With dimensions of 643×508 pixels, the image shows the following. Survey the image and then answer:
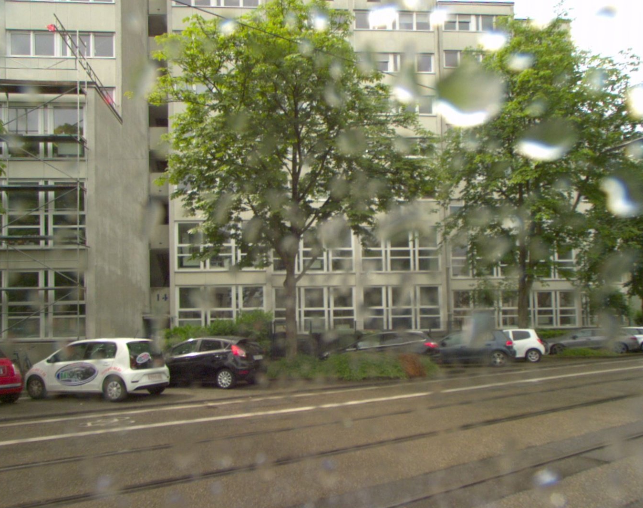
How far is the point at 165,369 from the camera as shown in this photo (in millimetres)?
10531

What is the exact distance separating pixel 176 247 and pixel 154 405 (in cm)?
1628

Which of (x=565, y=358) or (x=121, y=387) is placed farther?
(x=565, y=358)

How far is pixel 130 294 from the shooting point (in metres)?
21.5

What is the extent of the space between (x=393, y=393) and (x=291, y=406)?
321 centimetres

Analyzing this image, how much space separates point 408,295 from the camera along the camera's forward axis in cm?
3082

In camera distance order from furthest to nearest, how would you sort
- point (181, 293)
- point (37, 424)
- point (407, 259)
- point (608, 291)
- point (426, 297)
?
point (608, 291), point (426, 297), point (407, 259), point (181, 293), point (37, 424)

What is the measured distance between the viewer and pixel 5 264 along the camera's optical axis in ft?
55.3

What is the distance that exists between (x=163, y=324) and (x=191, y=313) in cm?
276

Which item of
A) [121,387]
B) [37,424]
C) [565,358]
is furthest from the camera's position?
[565,358]

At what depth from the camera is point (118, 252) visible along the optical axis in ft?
66.1

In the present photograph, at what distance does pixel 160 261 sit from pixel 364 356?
1758 cm

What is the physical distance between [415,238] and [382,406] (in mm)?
19948

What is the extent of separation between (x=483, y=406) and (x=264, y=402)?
4793 mm

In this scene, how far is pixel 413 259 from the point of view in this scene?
2792 centimetres

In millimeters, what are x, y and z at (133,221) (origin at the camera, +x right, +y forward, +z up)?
(-9855, 22599, 1631)

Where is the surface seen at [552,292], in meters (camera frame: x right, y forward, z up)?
(17.67, 34.42, -3.09)

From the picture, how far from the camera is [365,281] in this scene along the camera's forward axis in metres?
27.3

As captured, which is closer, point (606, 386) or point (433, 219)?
point (606, 386)

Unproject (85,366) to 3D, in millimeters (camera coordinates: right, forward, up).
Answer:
(-5552, 9622, -2603)

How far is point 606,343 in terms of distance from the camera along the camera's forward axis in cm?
2212

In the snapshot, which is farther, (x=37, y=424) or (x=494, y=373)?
(x=494, y=373)

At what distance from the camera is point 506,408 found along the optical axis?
333 inches
